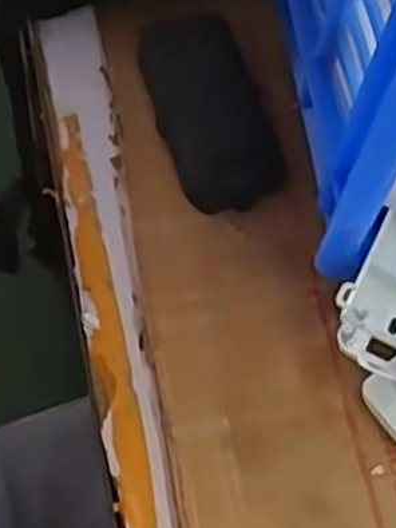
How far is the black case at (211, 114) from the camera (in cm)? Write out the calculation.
Endpoints: (172, 19), (245, 211)
Physical size ≈ 10.8 cm
Apparent size = √((245 - 172)² + (211 - 19)²) = 205 px
Focal length ≈ 860 px
Depth = focal length · physical size / apparent size = 860 · 10.8 / 205 = 45.3 cm
